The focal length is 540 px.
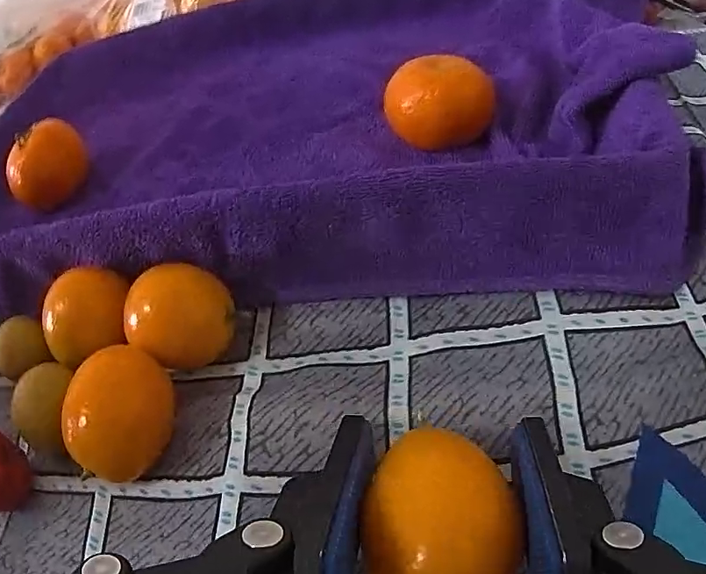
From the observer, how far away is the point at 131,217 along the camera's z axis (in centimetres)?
15.4

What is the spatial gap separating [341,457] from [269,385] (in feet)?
0.166

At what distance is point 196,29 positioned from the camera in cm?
30.1

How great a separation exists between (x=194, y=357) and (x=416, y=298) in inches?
2.61

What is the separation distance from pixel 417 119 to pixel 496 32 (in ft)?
0.366

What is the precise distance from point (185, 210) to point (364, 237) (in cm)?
5.3

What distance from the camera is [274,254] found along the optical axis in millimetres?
153

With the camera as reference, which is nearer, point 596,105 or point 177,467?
point 177,467

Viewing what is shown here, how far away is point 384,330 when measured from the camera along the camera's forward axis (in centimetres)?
15.4

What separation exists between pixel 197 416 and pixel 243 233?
0.053 m

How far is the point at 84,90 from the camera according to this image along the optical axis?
0.998 feet

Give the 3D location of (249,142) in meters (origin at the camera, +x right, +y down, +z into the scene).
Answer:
(-0.046, -0.062, 0.228)

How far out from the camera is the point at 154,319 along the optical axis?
0.144 metres

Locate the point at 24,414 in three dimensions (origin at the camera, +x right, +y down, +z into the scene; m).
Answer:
(-0.099, 0.036, 0.136)

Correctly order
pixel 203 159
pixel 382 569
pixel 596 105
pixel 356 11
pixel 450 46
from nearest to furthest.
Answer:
1. pixel 382 569
2. pixel 596 105
3. pixel 203 159
4. pixel 450 46
5. pixel 356 11

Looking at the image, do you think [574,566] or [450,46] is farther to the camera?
[450,46]

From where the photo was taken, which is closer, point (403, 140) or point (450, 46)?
point (403, 140)

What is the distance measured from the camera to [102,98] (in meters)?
0.303

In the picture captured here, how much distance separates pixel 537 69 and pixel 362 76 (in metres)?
0.083

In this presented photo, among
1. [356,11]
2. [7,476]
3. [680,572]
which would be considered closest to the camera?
[680,572]

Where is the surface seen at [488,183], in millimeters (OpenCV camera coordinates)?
(34, -27, 134)

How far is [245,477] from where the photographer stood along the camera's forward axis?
0.422 ft

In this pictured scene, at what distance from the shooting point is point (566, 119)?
17.3cm
